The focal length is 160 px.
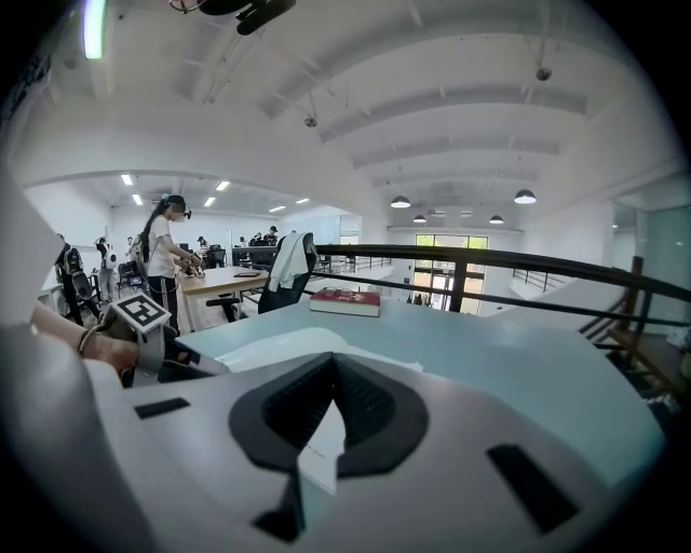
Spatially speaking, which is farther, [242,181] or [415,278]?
[415,278]

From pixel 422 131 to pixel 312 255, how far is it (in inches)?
162.67

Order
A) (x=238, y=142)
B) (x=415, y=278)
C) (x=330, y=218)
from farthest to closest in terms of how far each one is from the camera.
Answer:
(x=415, y=278) → (x=330, y=218) → (x=238, y=142)

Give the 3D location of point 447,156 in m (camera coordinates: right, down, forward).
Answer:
(2.840, -3.090, 3.228)

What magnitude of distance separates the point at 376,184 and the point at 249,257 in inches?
186.58

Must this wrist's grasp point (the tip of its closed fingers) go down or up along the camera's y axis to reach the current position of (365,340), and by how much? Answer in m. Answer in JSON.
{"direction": "down", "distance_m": 0.127}

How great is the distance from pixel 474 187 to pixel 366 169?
3.61 metres

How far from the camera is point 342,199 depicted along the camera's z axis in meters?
4.31

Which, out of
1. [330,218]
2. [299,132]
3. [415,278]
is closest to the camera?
[299,132]

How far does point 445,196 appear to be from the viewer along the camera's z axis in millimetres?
4843

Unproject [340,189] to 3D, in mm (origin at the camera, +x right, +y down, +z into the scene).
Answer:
(52, -2328, 4175)

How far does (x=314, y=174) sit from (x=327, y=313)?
149.60 inches

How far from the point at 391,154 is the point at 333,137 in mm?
1676

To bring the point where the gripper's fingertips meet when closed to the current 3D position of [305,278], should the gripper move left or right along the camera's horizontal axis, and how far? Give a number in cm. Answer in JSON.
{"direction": "left", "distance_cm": 19.4}

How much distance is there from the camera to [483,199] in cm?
406.8

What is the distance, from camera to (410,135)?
2965mm

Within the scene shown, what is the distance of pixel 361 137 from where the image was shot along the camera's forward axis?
3.26 metres

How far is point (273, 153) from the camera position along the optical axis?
8.428 feet

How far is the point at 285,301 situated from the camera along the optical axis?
1.02 meters

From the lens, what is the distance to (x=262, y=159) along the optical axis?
2.44 meters

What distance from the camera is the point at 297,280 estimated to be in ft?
3.21

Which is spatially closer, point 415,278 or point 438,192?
point 438,192

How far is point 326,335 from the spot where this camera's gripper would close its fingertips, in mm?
304

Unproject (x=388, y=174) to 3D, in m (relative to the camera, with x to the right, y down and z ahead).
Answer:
(1.604, -3.246, 4.689)

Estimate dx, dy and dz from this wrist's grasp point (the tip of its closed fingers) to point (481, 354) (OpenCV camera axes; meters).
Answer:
(0.357, 0.146, 0.195)

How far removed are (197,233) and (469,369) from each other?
21.164ft
